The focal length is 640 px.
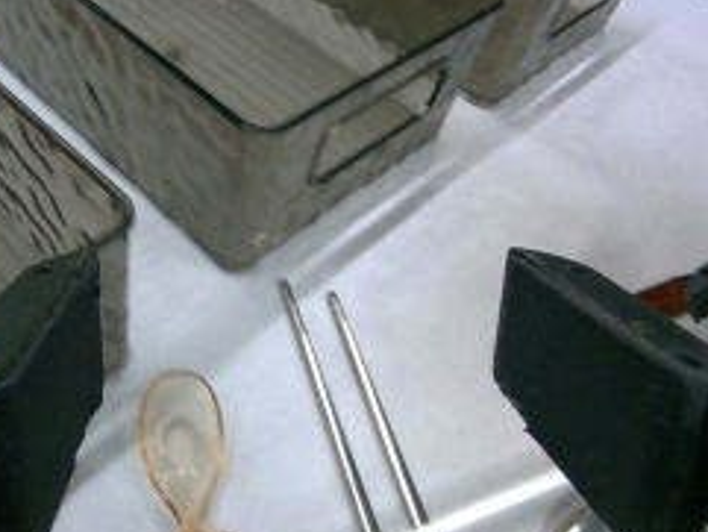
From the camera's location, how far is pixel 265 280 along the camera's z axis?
256mm

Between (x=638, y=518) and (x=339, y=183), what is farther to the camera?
(x=339, y=183)

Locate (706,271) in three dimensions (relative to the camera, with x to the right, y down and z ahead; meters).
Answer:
(0.119, 0.002, 0.240)

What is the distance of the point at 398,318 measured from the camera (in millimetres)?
262

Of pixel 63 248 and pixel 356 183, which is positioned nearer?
pixel 63 248

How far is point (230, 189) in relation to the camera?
0.22 meters

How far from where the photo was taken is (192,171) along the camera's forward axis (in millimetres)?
229

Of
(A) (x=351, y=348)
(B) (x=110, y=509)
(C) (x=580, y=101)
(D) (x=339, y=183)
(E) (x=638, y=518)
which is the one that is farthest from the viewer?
(C) (x=580, y=101)

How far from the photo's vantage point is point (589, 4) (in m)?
0.39

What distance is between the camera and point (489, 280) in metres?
0.29

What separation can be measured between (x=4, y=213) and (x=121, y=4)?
6.66 inches

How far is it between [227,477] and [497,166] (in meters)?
0.21

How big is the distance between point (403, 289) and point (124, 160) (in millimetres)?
130

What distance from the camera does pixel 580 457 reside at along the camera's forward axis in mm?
88

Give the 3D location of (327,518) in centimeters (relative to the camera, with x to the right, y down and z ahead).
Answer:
(-0.9, 8.0, 20.6)

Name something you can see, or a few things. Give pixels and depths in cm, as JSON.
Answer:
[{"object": "small amber spoon", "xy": [180, 454], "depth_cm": 20.5}]

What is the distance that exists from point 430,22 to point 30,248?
0.21m

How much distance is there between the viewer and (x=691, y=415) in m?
0.07
